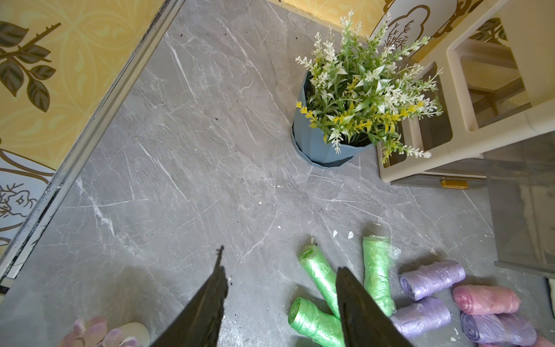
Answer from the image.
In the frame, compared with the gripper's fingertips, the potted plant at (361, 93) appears higher.
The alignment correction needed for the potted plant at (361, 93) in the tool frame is 0.09 metres right and 0.06 metres up.
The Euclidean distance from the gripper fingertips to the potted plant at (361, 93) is 0.20 metres.
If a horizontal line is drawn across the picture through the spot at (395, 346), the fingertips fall above it.
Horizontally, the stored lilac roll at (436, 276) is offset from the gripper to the right.
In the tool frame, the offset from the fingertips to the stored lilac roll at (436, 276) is 0.26 metres right, 0.20 metres down and 0.14 metres forward.
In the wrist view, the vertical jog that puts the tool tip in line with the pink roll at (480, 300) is 0.24 metres down.
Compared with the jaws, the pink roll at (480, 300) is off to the right.
